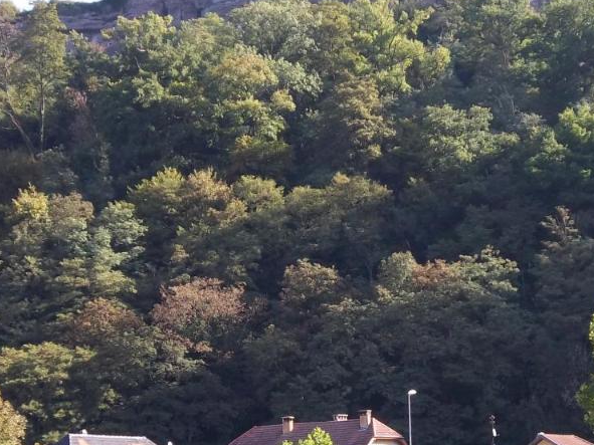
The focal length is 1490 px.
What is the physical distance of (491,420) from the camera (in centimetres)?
7842

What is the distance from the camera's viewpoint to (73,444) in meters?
71.3

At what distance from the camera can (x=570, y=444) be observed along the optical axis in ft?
233

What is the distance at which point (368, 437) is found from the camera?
225 feet
